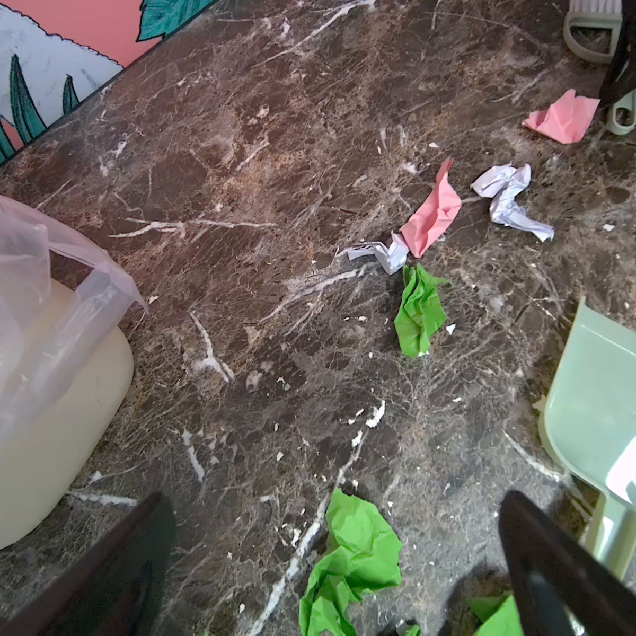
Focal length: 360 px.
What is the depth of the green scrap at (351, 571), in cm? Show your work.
Physical span ≈ 5.5 cm
Opposite edges: (318, 561), (398, 585)
Apparent span = √((398 − 318)² + (585 − 561)²) = 84 px
Distance = focal length × physical span ÷ apparent span = 360 × 5.5 ÷ 84 = 23.6 cm
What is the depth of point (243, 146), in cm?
36.2
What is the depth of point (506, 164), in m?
0.301
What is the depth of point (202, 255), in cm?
33.2
